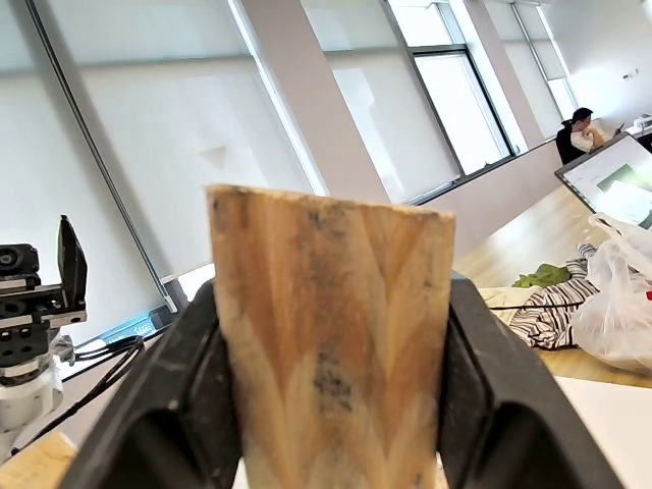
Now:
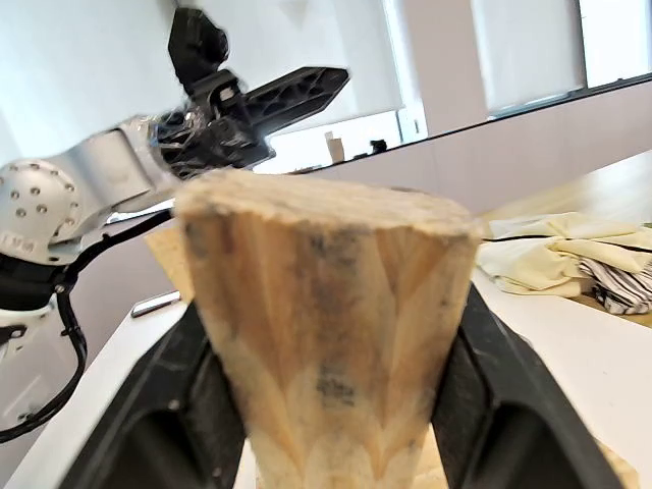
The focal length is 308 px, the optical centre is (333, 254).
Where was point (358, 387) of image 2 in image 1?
moved
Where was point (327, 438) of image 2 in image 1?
moved
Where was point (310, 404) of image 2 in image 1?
moved
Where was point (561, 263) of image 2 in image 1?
hidden
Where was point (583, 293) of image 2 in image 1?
hidden
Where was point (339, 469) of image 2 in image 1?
out of view
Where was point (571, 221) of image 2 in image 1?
hidden
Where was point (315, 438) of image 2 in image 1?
moved
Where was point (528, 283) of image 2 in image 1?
hidden
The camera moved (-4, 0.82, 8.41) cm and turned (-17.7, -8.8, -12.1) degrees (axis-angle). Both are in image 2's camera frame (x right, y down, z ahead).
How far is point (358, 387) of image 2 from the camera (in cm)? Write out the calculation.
Match in image 1: it moved, so can't triangulate
Depth ≈ 6.0 cm
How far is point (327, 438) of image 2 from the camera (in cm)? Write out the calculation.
Match in image 1: it moved, so can't triangulate
Depth ≈ 6.7 cm
